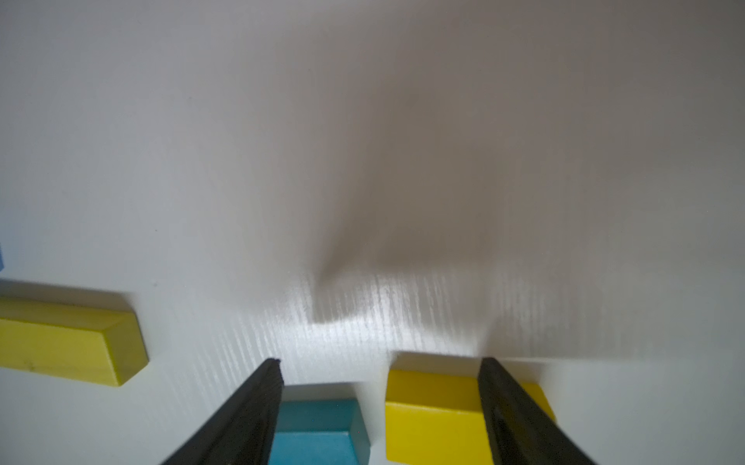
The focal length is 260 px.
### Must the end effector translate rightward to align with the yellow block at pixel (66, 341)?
No.

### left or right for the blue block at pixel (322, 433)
left

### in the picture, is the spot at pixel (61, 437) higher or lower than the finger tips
Lower.

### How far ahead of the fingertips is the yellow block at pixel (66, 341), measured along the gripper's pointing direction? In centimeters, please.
1.8

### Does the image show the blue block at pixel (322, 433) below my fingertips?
Yes.

